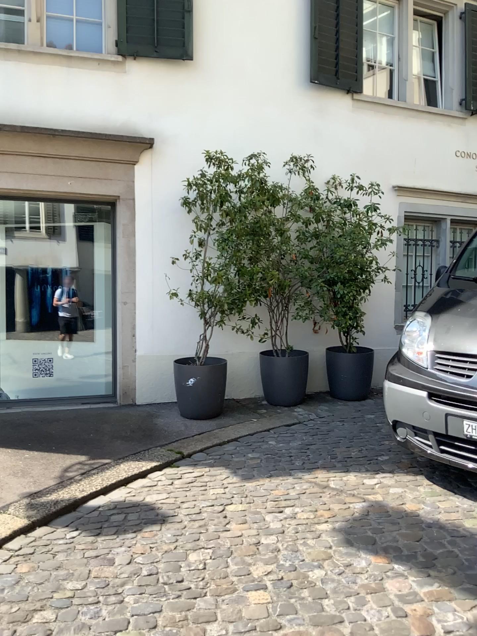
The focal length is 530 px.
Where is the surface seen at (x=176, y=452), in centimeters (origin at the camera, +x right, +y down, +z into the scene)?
(-49, 106, 412)

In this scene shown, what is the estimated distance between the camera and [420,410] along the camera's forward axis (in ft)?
11.3

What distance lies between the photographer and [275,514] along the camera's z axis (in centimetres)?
305

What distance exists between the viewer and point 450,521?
9.51 feet

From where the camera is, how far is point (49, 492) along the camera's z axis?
11.1 ft

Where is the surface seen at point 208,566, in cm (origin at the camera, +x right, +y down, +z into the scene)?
(-15, 119, 251)

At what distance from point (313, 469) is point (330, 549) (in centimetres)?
113

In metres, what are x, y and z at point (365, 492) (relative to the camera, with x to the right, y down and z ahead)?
(0.79, 1.11, 3.33)

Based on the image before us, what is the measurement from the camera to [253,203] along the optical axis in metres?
4.94

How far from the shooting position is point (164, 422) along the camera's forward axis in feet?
16.0

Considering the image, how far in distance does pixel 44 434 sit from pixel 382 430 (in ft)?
9.57

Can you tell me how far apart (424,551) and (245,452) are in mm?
1786

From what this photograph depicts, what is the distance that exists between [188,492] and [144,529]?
1.76ft

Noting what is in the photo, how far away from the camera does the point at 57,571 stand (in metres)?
2.50

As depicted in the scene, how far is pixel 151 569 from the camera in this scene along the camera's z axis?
251 centimetres

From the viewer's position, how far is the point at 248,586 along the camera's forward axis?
2.34m
